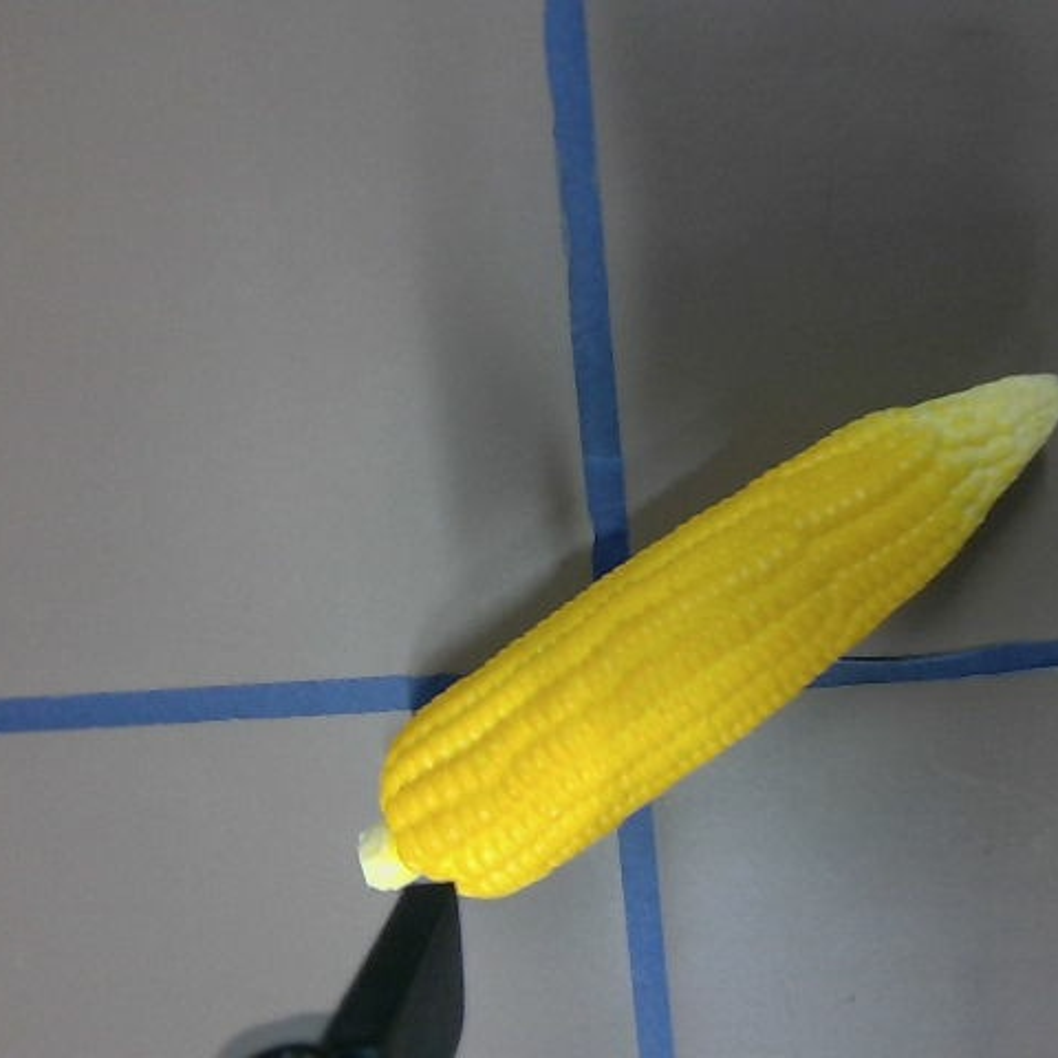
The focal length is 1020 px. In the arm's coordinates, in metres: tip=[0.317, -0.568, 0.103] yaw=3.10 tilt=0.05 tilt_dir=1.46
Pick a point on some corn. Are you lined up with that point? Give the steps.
Corn: pixel (710, 629)
Where the gripper would land: (743, 738)
Gap right in the image ≈ -0.006 m
Gap up in the image ≈ 0.027 m
Image right, in the arm's axes = (cos(yaw), sin(yaw)) = (cos(3.10), sin(3.10)) = (-0.999, 0.042)
Image up, in the arm's axes = (-sin(yaw), cos(yaw)) = (-0.042, -0.999)
Move = gap right × image right + gap up × image up = -0.006 × (-0.999, 0.042) + 0.027 × (-0.042, -0.999) = (0.005, -0.027) m
Goal = tip + move = (0.317, -0.568) + (0.005, -0.027) = (0.322, -0.595) m
Length of the move = √(0.005² + (-0.027)²) = 0.027 m
Lined up (within 0.02 m)? 0.027 ≥ 0.02, so no
